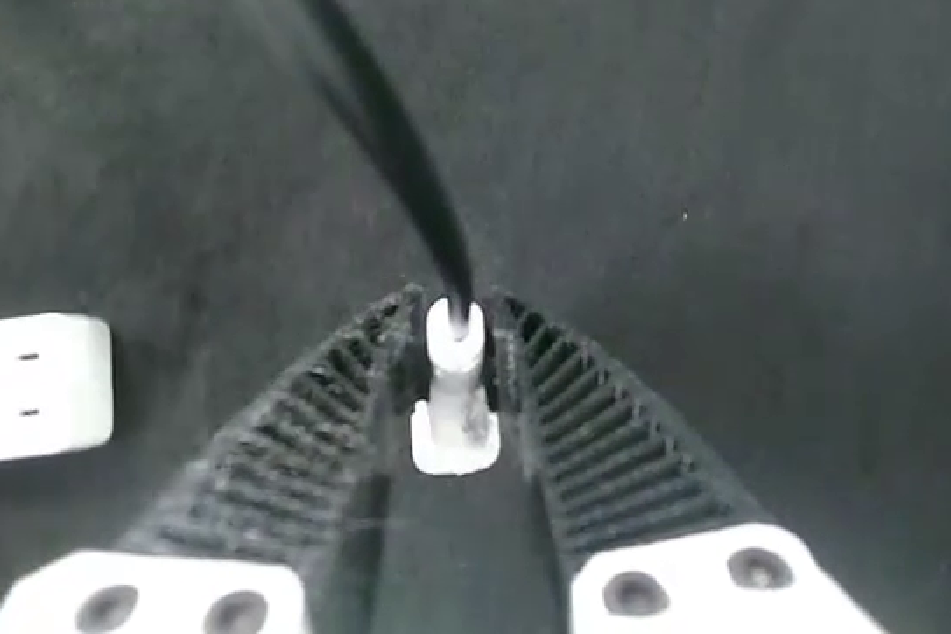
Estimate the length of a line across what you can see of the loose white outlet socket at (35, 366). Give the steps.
Actual span: about 2.9 cm
Opposite edges: (35, 316), (35, 456)
Span in the image = 456 - 316 = 140 px
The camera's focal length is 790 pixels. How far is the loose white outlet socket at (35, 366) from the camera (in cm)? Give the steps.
Depth = focal length * actual span / span in the image = 790 * 2.9 / 140 = 16.4 cm
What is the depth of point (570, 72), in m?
0.206
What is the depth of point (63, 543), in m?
0.180
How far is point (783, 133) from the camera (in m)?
0.203
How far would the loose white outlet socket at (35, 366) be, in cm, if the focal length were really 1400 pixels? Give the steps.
Depth = focal length * actual span / span in the image = 1400 * 2.9 / 140 = 29.0 cm
